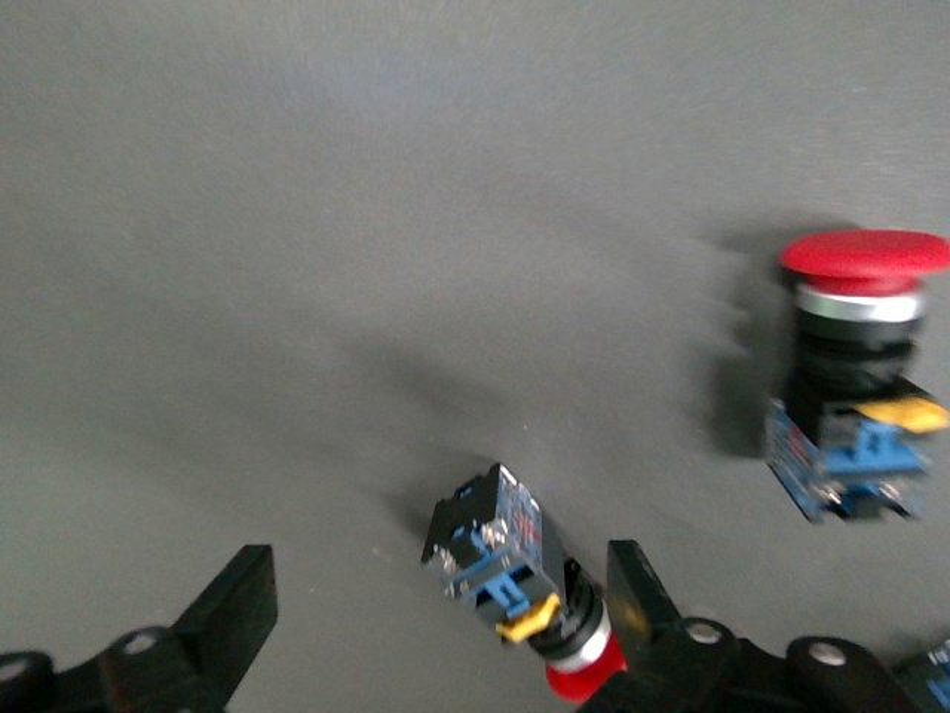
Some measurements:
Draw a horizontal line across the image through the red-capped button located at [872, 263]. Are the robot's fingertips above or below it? In the image, the robot's fingertips are below the red-capped button located at [872, 263].
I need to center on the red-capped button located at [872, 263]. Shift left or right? My answer: right.
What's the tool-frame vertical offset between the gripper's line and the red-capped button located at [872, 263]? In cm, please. Target offset 8.9 cm up.
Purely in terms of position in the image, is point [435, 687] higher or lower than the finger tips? Point [435, 687] is lower in the image.
